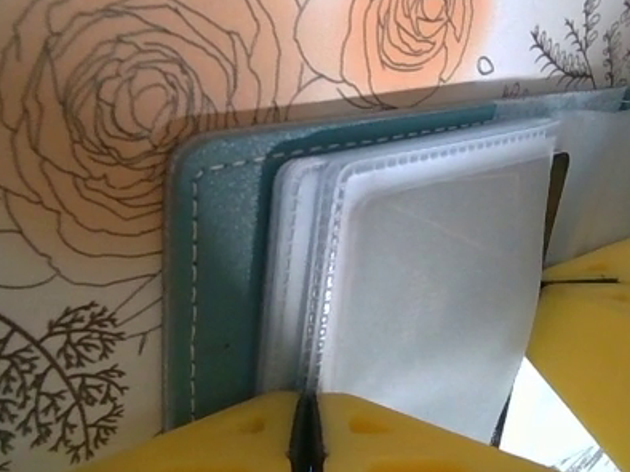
**Question:** Which is closer to where the photo was taken from, the point at (355, 330) or the point at (2, 271)?
**Answer:** I'd say the point at (2, 271).

**Question:** Who is nearer to the camera, the point at (571, 34) or the point at (304, 428)?
**Answer:** Going with the point at (304, 428).

**Question:** Checking: how far is the point at (45, 463) from my camera right now in cm?
**Answer:** 7.8 centimeters.

**Question:** depth from camera for the point at (363, 5)
Give it in cm.
**Answer:** Somewhere near 8.0 centimeters.

**Question:** So how far away from us is the point at (378, 23) in this picture in cm?
**Answer:** It's 8.3 centimeters away.

**Question:** What's the straight distance from the point at (355, 330) over to the point at (571, 34) in cm?
**Answer:** Roughly 7.0 centimeters in a straight line.

